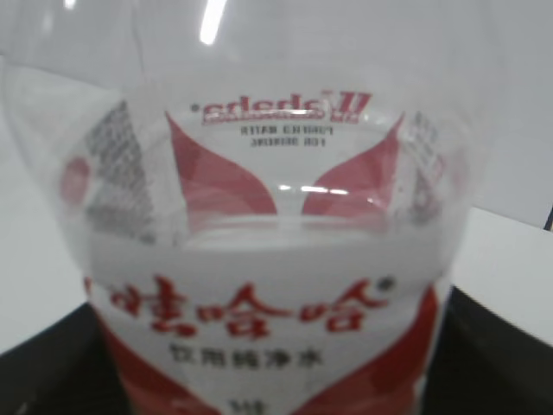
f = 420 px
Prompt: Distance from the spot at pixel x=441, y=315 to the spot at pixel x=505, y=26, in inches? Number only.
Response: 8.2

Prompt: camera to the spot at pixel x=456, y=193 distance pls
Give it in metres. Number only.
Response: 0.297

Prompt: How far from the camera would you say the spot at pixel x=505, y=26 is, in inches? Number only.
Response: 9.2

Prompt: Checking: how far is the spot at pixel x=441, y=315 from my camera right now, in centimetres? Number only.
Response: 8.7

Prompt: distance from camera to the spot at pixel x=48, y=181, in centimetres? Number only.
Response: 33.5

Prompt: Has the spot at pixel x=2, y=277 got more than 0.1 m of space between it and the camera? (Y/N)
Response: Y.

